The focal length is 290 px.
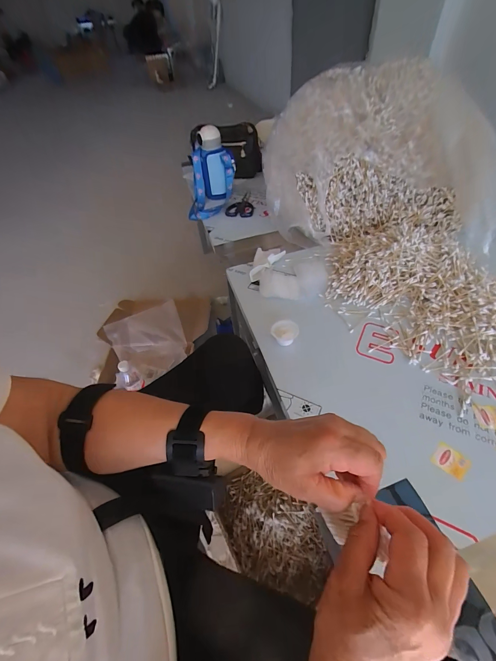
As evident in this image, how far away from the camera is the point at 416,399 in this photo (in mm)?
496

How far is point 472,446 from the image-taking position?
1.454ft

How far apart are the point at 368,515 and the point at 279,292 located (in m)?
0.511

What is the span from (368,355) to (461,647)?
385 millimetres

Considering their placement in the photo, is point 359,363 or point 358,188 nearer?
point 359,363

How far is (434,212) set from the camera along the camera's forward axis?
0.743 metres

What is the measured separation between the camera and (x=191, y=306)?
1.333 m

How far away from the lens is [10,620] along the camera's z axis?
0.420 ft

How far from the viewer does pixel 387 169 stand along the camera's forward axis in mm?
707

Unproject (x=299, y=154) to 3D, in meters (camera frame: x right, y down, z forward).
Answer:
(0.131, -0.452, 0.751)

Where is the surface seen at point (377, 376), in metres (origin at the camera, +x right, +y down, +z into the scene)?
(0.237, 0.085, 0.534)

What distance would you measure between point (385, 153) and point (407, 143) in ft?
0.243

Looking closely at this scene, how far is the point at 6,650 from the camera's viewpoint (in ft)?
0.395

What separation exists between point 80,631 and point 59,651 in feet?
0.042

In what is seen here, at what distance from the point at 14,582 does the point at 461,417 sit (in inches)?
22.29

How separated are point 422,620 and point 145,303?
4.344 feet

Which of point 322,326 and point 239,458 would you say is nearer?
point 239,458

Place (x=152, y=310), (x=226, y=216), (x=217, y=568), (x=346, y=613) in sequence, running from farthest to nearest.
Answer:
(x=152, y=310)
(x=226, y=216)
(x=217, y=568)
(x=346, y=613)

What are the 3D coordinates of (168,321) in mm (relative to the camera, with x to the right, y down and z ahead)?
(-290, -32, 1067)

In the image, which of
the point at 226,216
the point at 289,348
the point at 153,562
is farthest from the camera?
the point at 226,216

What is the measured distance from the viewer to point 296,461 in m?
0.235

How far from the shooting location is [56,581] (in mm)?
150
